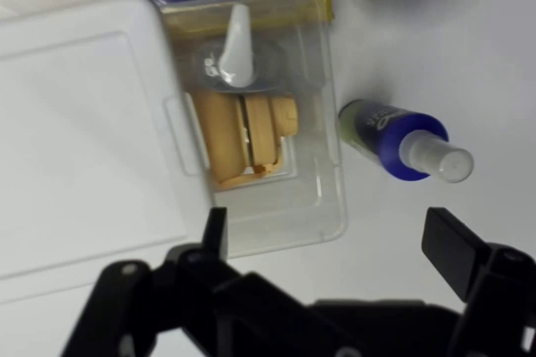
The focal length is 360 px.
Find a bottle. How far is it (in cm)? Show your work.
Pixel: (399, 137)
Edge pixels: (397, 177), (413, 111)
Apparent size = √((413 - 397)² + (177 - 111)²) = 68 px
Actual size ≈ 4.9 cm
Distance from the camera = focal length · actual size / apparent size = 360 · 4.9 / 68 = 25.9 cm
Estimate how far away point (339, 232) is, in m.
0.307
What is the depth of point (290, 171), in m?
0.404
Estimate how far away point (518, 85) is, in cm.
39.1
